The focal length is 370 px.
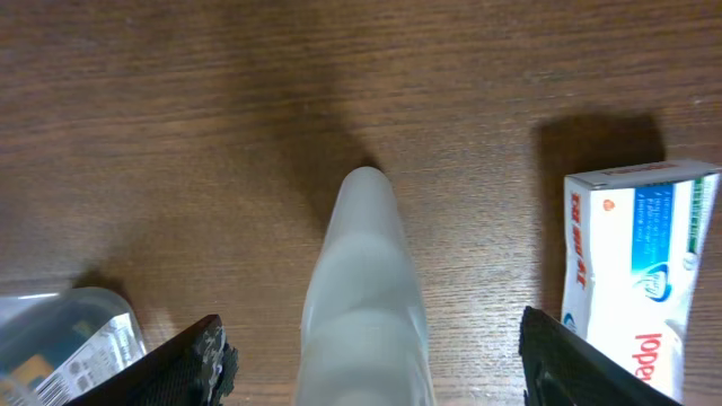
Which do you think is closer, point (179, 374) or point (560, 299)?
point (179, 374)

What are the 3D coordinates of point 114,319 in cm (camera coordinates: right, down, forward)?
(-12.2, 5.9, 18.2)

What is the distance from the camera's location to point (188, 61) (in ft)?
0.528

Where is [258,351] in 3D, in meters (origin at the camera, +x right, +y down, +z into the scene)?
(-0.056, 0.084, 0.205)

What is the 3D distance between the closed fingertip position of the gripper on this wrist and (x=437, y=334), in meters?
0.118

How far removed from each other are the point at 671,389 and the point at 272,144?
218mm

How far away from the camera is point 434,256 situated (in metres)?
0.185

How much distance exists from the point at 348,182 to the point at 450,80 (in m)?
0.064

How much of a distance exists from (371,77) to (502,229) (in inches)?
3.78

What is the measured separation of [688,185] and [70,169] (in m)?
0.270

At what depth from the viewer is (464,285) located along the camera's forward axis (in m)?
0.189

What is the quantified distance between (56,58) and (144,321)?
0.138 m

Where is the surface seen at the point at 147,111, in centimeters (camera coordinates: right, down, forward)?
(-9.7, -4.2, 16.8)

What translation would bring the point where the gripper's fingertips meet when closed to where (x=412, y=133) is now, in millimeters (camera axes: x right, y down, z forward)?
(25, -66, 72)

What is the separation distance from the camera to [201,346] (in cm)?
8.1

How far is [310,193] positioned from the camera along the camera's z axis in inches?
6.96

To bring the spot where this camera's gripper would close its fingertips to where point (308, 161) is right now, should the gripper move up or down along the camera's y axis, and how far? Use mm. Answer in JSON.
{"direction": "up", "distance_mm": 54}

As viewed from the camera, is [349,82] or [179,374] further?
[349,82]

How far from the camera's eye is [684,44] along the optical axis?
15.3cm

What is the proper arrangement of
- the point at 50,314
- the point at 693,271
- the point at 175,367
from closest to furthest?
the point at 175,367 → the point at 693,271 → the point at 50,314

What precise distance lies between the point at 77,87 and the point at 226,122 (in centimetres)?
7.0

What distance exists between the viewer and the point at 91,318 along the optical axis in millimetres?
174

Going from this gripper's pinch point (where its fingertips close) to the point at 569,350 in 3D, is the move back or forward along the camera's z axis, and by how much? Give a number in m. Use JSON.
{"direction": "back", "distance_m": 0.023}

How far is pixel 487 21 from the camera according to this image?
6.00 inches

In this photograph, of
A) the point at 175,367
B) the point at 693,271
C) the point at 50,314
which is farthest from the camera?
the point at 50,314

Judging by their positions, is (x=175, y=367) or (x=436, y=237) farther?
(x=436, y=237)

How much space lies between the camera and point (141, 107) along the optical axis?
0.168 meters
